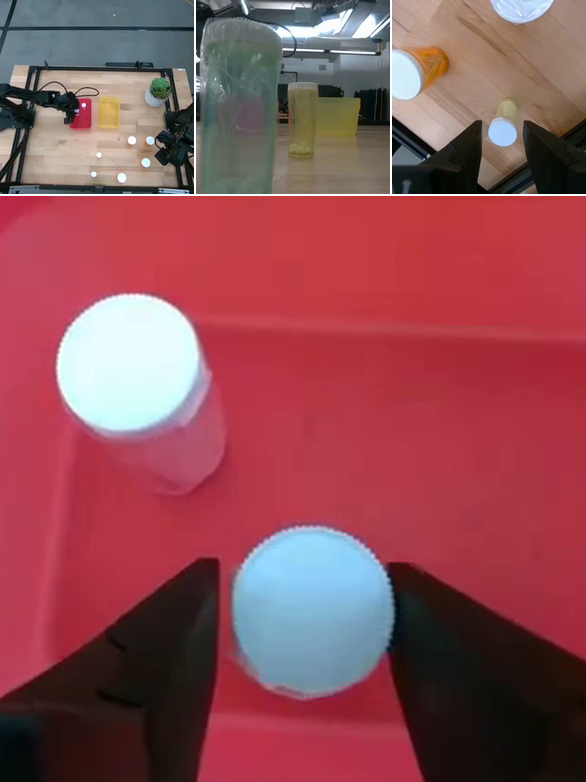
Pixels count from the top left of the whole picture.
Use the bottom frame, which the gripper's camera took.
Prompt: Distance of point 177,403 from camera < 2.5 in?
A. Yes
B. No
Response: B. No

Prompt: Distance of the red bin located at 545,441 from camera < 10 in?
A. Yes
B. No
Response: A. Yes

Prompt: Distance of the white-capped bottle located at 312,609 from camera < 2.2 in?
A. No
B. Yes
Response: A. No

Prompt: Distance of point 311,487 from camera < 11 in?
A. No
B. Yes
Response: B. Yes

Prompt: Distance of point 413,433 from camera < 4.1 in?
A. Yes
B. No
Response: B. No

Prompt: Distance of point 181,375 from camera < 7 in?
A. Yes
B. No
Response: A. Yes

